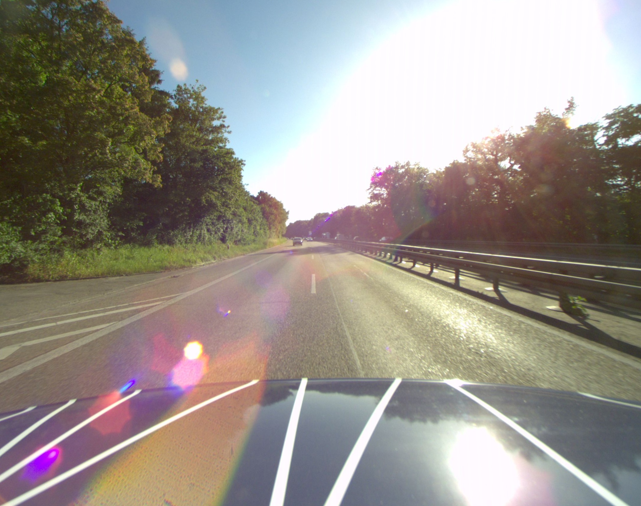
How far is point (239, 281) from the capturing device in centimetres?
1089

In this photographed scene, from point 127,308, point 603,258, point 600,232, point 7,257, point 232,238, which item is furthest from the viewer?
point 232,238

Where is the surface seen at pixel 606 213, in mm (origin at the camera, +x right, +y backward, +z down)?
(20784, -21442, -2980)

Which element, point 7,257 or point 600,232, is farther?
point 600,232

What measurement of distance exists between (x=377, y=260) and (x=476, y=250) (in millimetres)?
15675

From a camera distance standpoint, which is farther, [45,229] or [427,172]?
[427,172]

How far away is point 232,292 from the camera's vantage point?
8836 millimetres

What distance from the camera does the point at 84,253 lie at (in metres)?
12.4

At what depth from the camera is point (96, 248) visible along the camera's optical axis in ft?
43.3

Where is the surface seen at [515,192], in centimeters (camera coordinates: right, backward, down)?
(1896, -2818, -601)

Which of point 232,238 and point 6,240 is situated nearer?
point 6,240

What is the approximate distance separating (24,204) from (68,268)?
9.04 ft

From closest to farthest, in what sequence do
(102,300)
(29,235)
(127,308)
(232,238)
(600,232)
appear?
1. (127,308)
2. (102,300)
3. (29,235)
4. (600,232)
5. (232,238)

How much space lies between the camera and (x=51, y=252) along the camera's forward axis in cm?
1091

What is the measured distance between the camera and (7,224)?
9.12 metres

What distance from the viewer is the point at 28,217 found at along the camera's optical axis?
11236mm

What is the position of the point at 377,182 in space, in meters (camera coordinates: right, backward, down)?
(12.48, -62.23, -15.86)

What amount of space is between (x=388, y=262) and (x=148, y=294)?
12.3 m

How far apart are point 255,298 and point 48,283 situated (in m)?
8.05

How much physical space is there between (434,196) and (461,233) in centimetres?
813

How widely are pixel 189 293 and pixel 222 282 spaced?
6.37 feet

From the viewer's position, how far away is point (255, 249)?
1258 inches

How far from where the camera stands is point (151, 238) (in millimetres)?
16759
